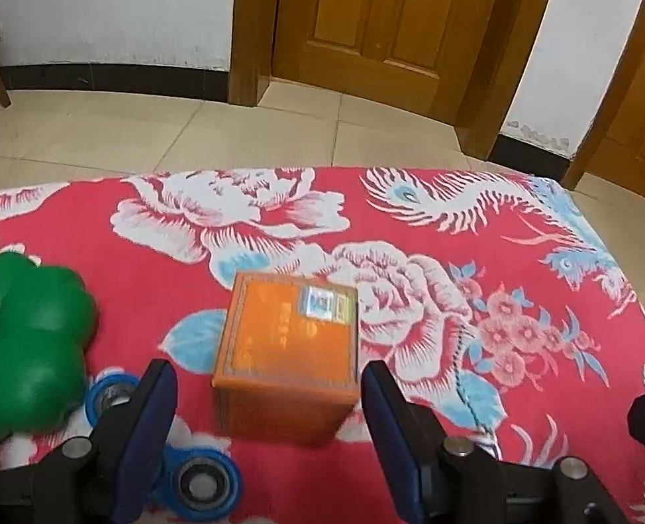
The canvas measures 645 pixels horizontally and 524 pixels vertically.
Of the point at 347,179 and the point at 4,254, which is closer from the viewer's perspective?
the point at 4,254

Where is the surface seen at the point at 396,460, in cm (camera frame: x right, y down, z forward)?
(1.8, 4.6, 8.6)

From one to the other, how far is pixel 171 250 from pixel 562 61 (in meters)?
1.43

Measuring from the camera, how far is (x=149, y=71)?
50.84 inches

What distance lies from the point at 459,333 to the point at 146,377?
0.15m

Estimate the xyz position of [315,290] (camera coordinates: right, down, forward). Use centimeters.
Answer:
(-0.2, 0.9, 13.6)

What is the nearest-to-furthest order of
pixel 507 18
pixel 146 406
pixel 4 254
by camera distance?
pixel 146 406 → pixel 4 254 → pixel 507 18

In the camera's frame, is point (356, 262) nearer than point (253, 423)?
No

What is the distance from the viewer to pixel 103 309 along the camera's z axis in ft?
0.56

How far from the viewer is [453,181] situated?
0.934ft

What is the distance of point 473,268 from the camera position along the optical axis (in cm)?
22.9

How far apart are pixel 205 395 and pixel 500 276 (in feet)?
0.58

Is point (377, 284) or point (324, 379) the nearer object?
point (324, 379)

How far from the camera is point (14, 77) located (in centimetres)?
127.4

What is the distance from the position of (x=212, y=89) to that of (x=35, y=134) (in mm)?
676

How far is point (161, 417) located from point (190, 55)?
1448 mm

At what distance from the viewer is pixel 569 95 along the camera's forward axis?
3.831ft

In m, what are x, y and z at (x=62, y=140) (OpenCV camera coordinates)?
(-0.863, -0.416, 1.126)

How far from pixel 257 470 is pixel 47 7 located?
1715mm

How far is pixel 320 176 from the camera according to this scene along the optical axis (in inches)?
10.25

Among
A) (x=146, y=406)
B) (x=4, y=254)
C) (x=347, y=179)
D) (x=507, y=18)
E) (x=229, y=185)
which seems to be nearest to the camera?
(x=146, y=406)

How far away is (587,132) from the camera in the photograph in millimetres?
1258

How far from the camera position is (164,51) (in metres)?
1.24
